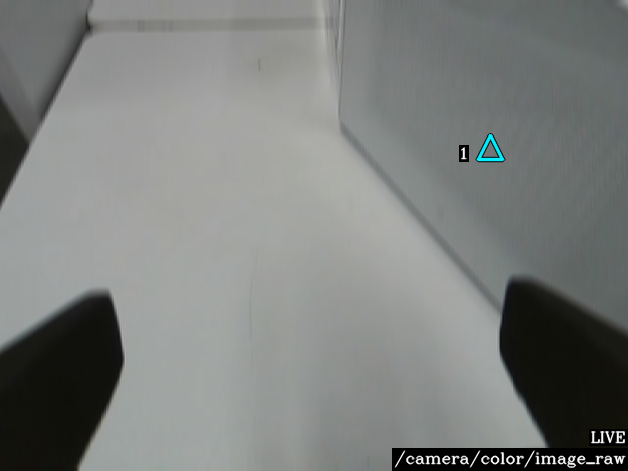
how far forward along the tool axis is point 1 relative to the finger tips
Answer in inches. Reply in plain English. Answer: About 9.1 inches.
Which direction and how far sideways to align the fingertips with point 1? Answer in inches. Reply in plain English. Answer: It comes to 5.0 inches to the right.
